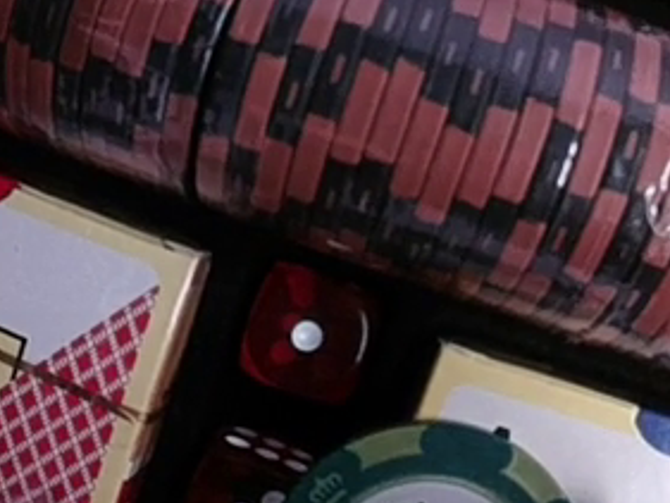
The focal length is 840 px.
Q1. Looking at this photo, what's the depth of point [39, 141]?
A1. It's 0.102 m away.

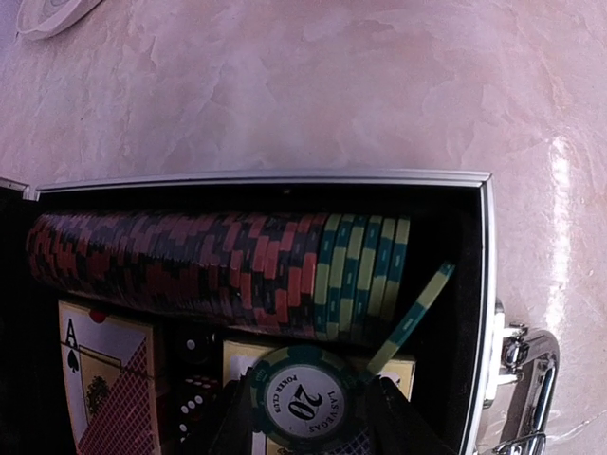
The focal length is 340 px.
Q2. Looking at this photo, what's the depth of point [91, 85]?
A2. It's 0.179 m away.

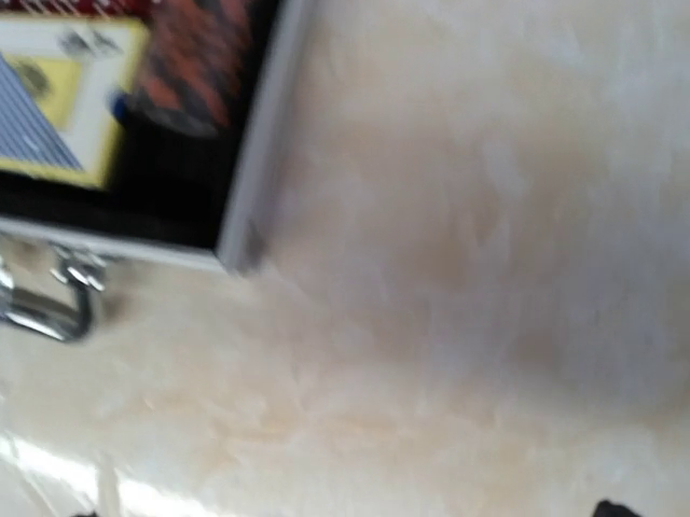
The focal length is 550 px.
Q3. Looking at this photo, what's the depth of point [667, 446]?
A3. It's 0.182 m away.

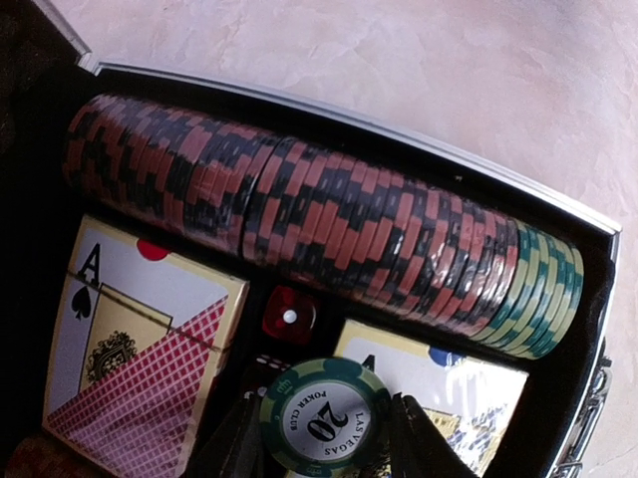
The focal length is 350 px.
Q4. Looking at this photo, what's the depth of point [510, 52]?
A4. It's 0.135 m away.

